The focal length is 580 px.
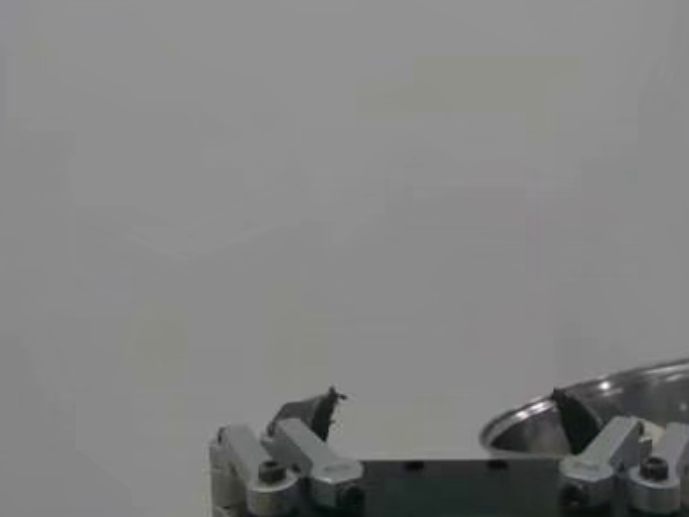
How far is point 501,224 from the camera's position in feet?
2.295

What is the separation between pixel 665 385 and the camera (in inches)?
19.04

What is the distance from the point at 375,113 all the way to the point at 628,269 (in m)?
0.375

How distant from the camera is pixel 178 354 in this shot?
666mm

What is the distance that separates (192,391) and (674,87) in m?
0.721

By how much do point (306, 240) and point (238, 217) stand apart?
0.269 ft

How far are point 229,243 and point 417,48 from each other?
0.332 meters

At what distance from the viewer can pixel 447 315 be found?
68.3 cm

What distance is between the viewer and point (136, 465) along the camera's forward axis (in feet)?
2.136

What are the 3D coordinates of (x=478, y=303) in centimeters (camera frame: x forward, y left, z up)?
(68.6, -16.3, -5.4)

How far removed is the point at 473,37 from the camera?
72.5cm

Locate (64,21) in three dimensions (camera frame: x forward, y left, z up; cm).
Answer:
(69.6, 31.3, 26.6)

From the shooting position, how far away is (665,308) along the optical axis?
69.5cm

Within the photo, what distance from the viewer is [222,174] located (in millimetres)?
691

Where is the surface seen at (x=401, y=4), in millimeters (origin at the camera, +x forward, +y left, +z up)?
(724, -73, 317)

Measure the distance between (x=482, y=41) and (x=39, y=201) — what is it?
1.814 ft

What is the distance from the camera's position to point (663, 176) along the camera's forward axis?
717mm

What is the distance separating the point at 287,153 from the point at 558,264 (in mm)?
356
